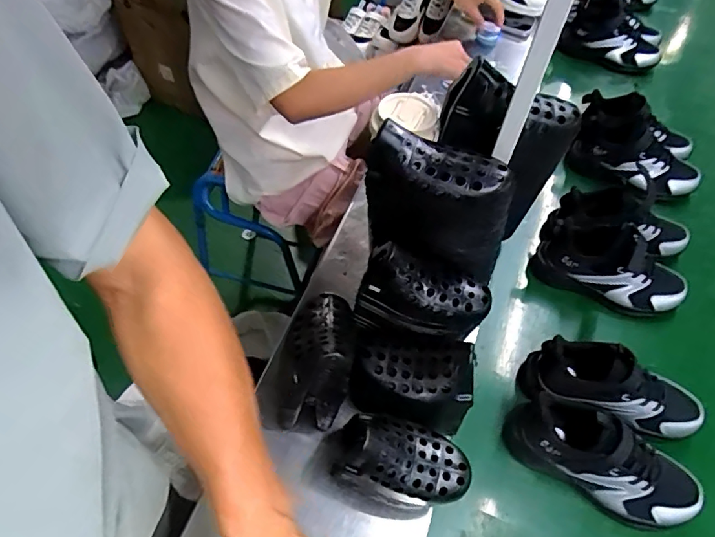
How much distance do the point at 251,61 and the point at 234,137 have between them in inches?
10.79

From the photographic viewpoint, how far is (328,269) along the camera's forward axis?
709 millimetres

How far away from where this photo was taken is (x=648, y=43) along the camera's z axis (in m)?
1.060

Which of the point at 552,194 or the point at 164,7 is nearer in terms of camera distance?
the point at 552,194

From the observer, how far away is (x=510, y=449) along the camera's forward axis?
0.593m

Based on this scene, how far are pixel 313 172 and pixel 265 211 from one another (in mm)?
156

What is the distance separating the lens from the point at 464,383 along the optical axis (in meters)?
0.515

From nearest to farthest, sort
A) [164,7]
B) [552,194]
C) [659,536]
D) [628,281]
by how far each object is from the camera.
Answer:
[659,536] → [628,281] → [552,194] → [164,7]

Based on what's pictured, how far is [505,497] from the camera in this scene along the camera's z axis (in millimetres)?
567

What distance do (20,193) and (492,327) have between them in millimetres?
585

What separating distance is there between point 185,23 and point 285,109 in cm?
118.6

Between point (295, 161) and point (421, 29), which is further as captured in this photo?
point (421, 29)

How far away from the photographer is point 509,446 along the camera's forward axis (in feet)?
1.946

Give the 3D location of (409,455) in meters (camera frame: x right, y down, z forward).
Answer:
(0.049, 0.177, 0.472)

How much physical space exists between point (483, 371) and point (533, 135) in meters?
0.302

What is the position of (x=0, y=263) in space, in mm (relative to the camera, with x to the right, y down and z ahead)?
(-160, -2, 223)

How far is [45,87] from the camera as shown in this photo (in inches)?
8.94

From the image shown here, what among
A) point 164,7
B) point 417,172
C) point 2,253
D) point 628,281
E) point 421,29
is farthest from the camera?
point 164,7

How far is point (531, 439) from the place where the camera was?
0.565 meters

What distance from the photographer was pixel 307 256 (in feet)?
5.333

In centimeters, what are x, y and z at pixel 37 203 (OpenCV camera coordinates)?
(-14.7, -3.0, 22.9)

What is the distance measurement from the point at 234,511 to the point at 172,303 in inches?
5.82

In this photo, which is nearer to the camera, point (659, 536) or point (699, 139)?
point (659, 536)
